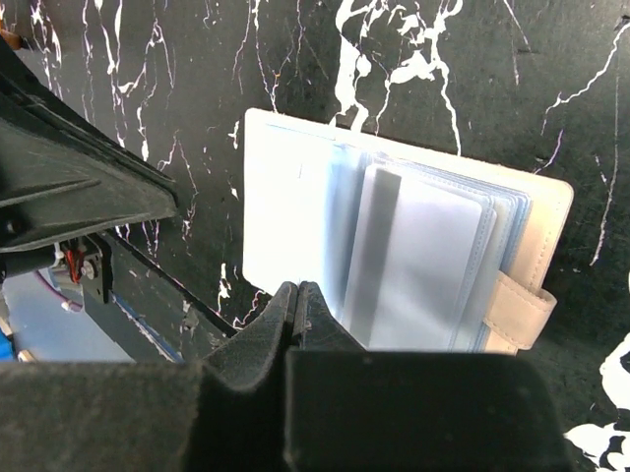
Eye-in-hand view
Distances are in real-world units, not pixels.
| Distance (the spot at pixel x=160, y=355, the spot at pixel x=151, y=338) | 0.7in |
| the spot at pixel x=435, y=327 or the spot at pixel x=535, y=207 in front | The spot at pixel x=535, y=207 |
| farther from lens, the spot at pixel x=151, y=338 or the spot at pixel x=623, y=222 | The spot at pixel x=151, y=338 |
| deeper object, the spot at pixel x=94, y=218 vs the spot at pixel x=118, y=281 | The spot at pixel x=118, y=281 |
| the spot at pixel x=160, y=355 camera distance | 15.1in |
